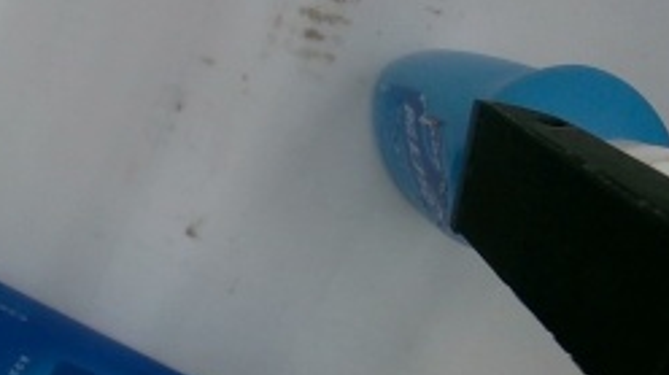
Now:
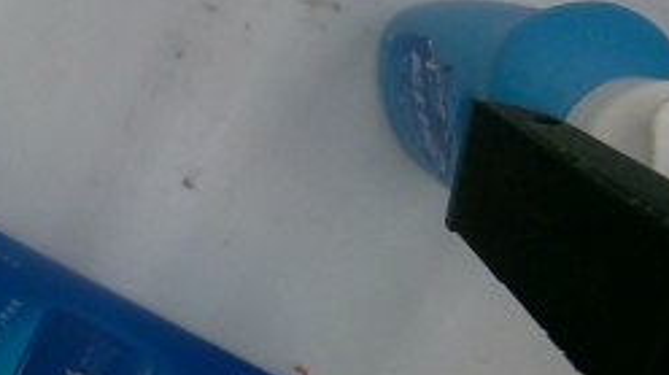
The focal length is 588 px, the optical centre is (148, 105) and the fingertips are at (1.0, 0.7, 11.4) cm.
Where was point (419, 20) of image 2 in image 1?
[411, 71]
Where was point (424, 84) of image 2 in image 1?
[419, 137]
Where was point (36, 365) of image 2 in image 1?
out of view
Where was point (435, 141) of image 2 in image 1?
[432, 190]
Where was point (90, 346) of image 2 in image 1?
out of view
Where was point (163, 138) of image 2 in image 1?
[165, 189]
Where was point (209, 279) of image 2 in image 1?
[214, 327]
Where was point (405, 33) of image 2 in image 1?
[398, 85]
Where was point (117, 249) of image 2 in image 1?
[122, 299]
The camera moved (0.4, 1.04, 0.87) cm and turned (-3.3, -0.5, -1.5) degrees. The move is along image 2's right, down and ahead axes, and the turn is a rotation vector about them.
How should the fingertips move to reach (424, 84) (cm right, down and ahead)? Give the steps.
Match in image 1: (419, 137)
Lens distortion: small
Without the rotation = (419, 137) rotated by (3.3, 0.5, 1.5) degrees = (424, 110)
Disparity in y = 110 - 84 = 26 px
Pixels from centre = 110 - 105 = 5 px
Depth = (focal length × move down - pixels from centre × move ahead) / disparity = (588 × 1.04 - 5 × 0.87) / 26 = (611.52 - 4.35) / 26 = 607.17 / 26 = 23.4 cm
Right of the camera = (x - centre x) × depth / focal length = (424 - 148) × 23.4 / 588 = 11.0 cm
Down from the camera = (y - centre y) × depth / focal length = (84 - 105) × 23.4 / 588 = -0.8 cm
Offset = (right, down, depth) - fingertips = (11.0, -0.8, 23.4) - (1.0, 0.7, 11.4) = (10.0, -1.5, 12.0) cm
Between the fingers? no
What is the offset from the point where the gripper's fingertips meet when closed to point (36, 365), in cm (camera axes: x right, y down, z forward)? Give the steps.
Match in image 1: out of view, so can't triangulate
Estimated depth ≈ 27.0 cm
Right of the camera = (x - centre x) × depth / focal length = (36 - 148) × 27.0 / 588 = -5.1 cm
Down from the camera = (y - centre y) × depth / focal length = (365 - 105) × 27.0 / 588 = 11.9 cm
Offset = (right, down, depth) - fingertips = (-5.1, 11.9, 27.0) - (1.0, 0.7, 11.4) = (-6.1, 11.2, 15.6) cm
Between the fingers? no
